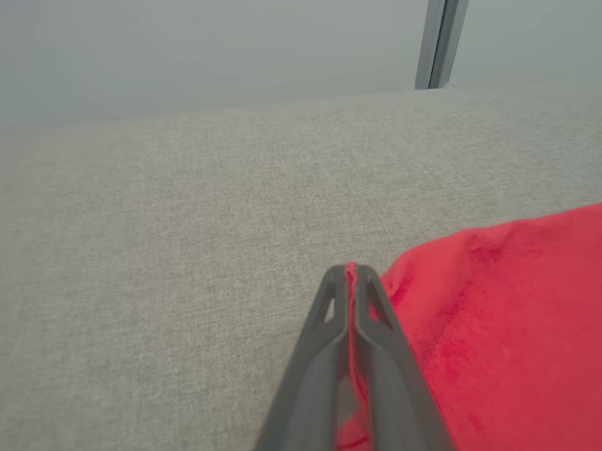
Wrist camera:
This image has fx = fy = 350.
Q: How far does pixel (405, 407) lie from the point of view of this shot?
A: 2.3 inches
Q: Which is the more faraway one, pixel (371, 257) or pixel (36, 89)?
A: Pixel (36, 89)
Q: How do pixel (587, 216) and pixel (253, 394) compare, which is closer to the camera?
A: Pixel (253, 394)
